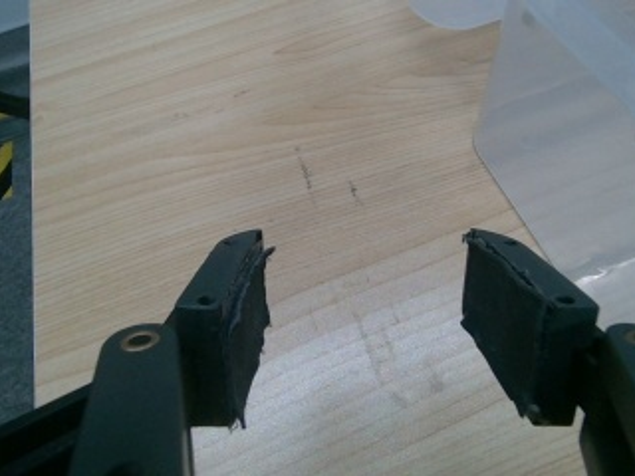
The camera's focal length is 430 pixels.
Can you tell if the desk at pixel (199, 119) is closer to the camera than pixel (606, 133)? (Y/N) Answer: N
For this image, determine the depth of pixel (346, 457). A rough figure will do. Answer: 0.17 m
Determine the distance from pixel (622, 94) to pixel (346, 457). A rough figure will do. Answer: 0.15 m
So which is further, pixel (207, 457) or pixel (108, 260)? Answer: pixel (108, 260)
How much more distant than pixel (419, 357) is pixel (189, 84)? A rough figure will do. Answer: 0.09 m
